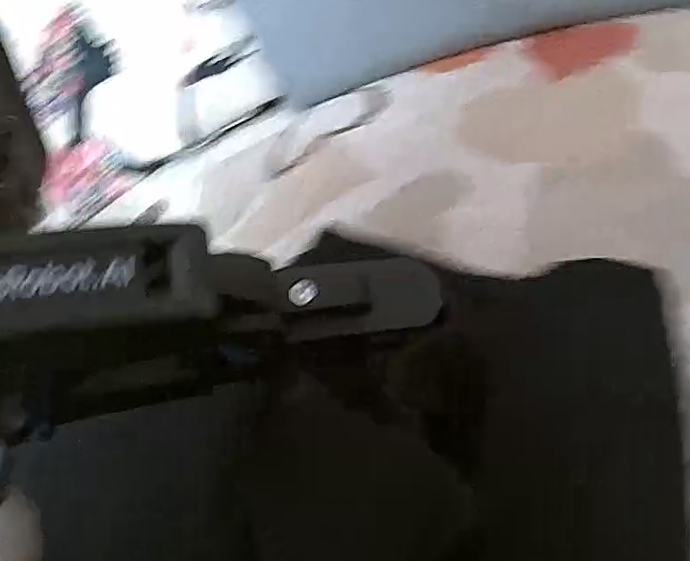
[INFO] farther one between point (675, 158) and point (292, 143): Point (292, 143)
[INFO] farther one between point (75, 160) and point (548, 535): Point (75, 160)
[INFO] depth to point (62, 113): 56 centimeters
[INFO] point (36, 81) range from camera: 57 centimeters
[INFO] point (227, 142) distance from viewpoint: 53 centimeters
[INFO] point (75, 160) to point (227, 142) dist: 19 centimeters
